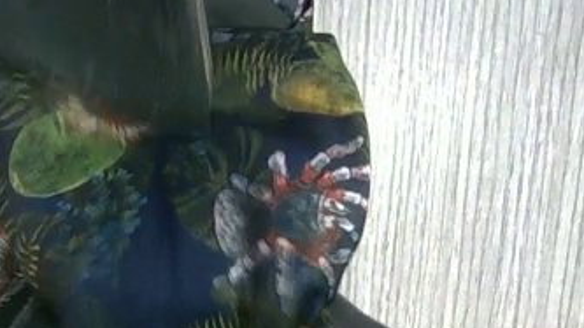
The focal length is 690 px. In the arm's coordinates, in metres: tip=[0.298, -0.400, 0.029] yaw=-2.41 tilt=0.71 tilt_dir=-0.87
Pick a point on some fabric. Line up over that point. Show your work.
Fabric: pixel (188, 256)
Where the gripper would land: (180, 270)
Error right in the image ~ 0.001 m
Error up in the image ~ 0.013 m
Image right, in the arm's axes = (cos(yaw), sin(yaw)) = (cos(-2.41), sin(-2.41)) = (-0.744, -0.668)
Image up, in the arm's axes = (-sin(yaw), cos(yaw)) = (0.668, -0.744)
Move = error right * image right + error up * image up = 0.001 * (-0.744, -0.668) + 0.013 * (0.668, -0.744) = (0.008, -0.010) m
New position = tip + move = (0.298, -0.400) + (0.008, -0.010) = (0.306, -0.410) m
Distance to move = sqrt(0.008**2 + (-0.010)**2) = 0.013 m
Lined up to begin with (within 0.02 m)? 0.013 < 0.02, so yes
